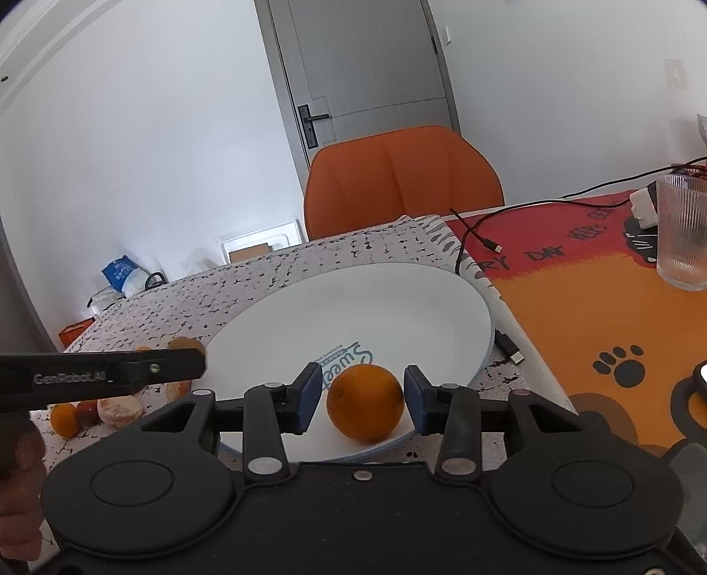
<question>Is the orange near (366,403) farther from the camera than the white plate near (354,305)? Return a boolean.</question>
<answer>false</answer>
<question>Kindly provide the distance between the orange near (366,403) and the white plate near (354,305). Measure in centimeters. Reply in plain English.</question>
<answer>Between the orange near (366,403) and the white plate near (354,305), the distance is 16 centimeters.</answer>
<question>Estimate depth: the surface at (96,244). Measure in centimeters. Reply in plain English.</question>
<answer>Seen from the camera, the surface at (96,244) lies at a depth of 167 centimeters.</answer>
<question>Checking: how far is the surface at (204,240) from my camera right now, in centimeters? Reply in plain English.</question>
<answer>In camera coordinates, the surface at (204,240) has a depth of 174 centimeters.</answer>
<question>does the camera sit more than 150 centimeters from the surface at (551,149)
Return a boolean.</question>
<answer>false</answer>
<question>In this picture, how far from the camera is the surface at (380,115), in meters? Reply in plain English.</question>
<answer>From the lens, the surface at (380,115) is about 1.51 meters away.</answer>
